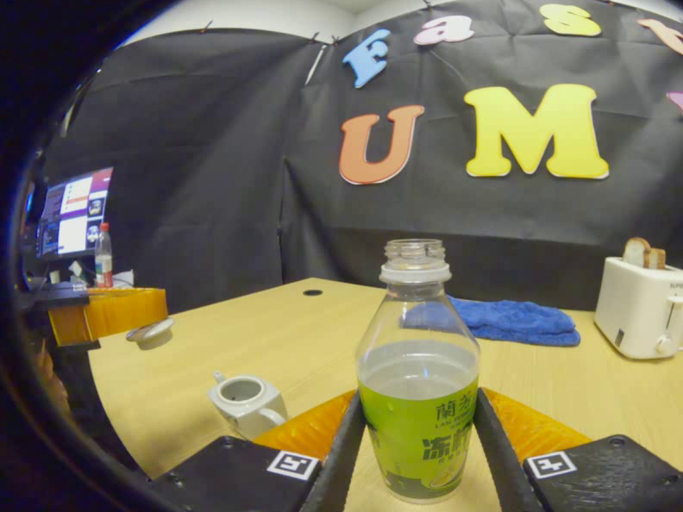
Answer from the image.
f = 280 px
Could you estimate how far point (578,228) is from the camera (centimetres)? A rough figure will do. The distance from the camera to point (578,228) is 43 cm.
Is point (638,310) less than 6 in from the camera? no
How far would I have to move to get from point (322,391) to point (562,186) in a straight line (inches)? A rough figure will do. The segment joining point (322,391) and point (562,186) has a length of 26 in.
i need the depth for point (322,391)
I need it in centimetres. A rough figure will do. The camera sees point (322,391) at a depth of 30 cm.
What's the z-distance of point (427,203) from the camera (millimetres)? The estimated depth of point (427,203) from the camera is 710 mm.
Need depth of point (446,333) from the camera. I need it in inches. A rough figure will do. From the lens, point (446,333) is about 4 in away.
